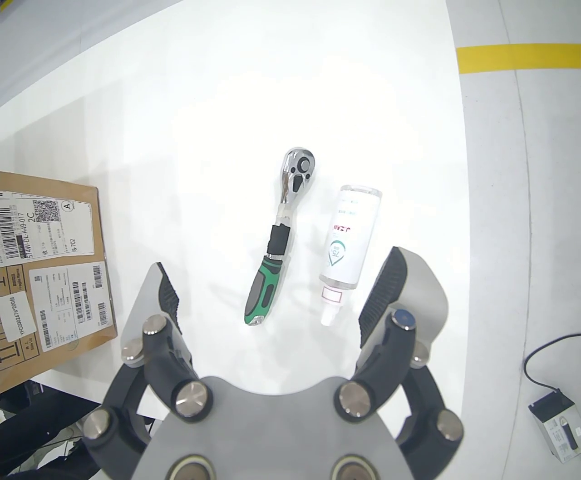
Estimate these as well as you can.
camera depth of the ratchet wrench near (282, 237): 0.236 m
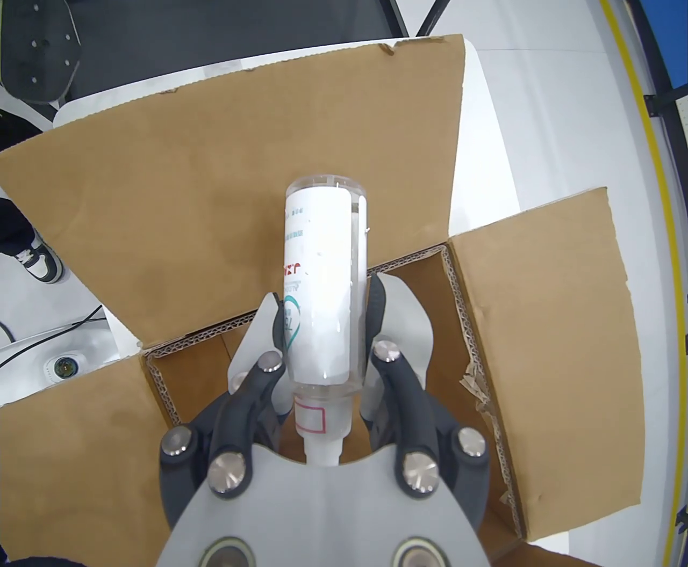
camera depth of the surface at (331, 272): 0.102 m
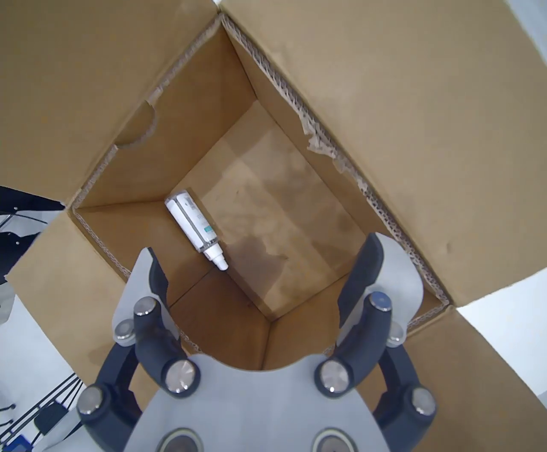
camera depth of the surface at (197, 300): 0.273 m
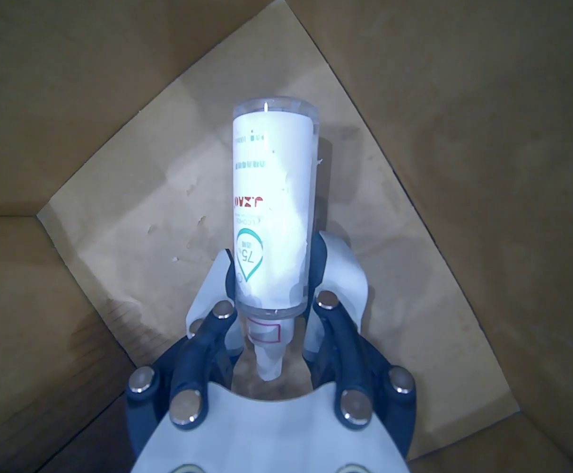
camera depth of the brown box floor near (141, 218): 0.145 m
